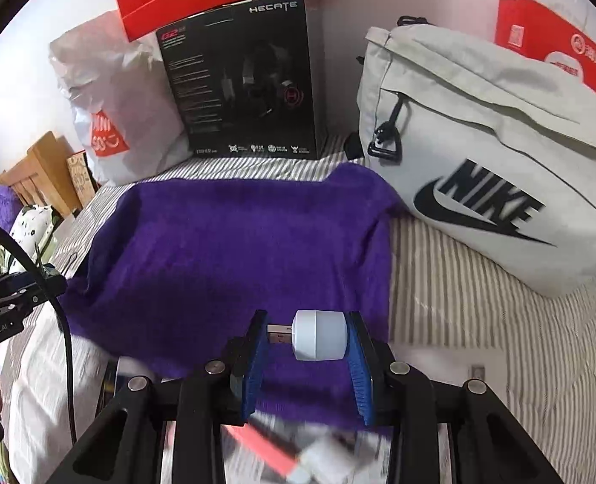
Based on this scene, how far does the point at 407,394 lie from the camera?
0.059m

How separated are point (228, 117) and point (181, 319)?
0.898 feet

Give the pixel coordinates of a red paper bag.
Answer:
(566,50)

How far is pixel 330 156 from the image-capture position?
0.364 meters

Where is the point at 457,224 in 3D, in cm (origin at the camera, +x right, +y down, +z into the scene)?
(15.0, -1.8, 21.5)

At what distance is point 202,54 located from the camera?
25.9 centimetres

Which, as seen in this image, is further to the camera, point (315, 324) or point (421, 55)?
point (421, 55)

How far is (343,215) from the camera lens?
254 millimetres

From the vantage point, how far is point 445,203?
0.212m

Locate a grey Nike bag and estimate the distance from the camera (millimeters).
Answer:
(493, 166), 164 millimeters

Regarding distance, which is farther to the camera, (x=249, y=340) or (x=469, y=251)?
(x=469, y=251)

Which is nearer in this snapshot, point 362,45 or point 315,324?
point 315,324

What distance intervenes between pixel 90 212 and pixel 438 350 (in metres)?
0.552

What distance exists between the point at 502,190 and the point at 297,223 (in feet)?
0.658

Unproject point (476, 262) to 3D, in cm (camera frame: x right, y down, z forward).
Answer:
(18.0, 2.0, 22.0)

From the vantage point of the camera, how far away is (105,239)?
0.870ft

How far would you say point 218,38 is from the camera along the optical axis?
239 mm

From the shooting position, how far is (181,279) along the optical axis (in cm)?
24.2

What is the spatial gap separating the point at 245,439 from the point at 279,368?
0.060 m
